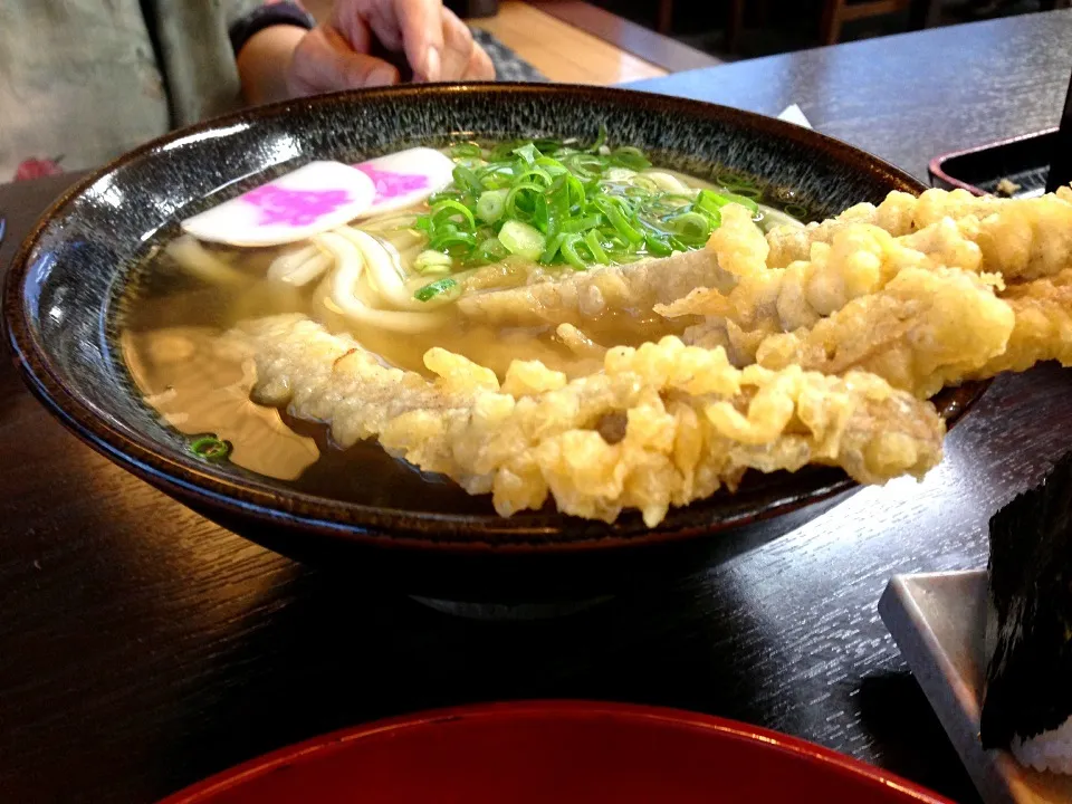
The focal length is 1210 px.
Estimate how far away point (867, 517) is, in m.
0.328
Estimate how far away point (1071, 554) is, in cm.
26.0
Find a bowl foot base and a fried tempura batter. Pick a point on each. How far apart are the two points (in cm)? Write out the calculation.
Bowl foot base: at (510, 609), depth ≈ 29.2 cm
Fried tempura batter: at (568, 422), depth ≈ 24.7 cm
Gap across the image ≈ 4.8 cm
Depth gap = 29.2 - 24.7 = 4.5 cm
Straight-line distance = √(gap across the image² + depth gap²) = √(4.8² + 4.5²) = 6.6 cm
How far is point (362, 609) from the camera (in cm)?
30.3
